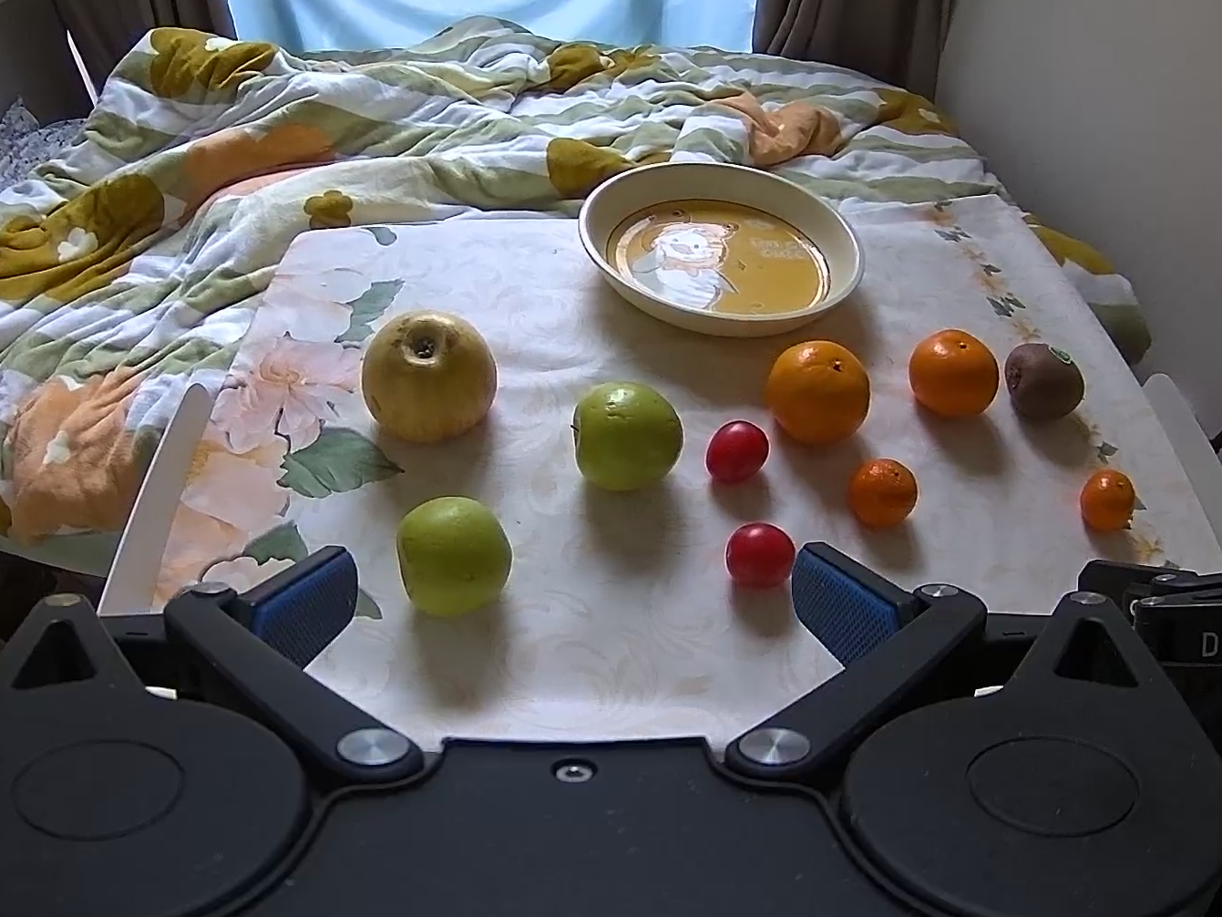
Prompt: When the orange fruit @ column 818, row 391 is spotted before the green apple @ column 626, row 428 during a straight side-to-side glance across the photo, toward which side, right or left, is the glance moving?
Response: left

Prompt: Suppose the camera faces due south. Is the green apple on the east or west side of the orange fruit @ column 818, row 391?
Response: east

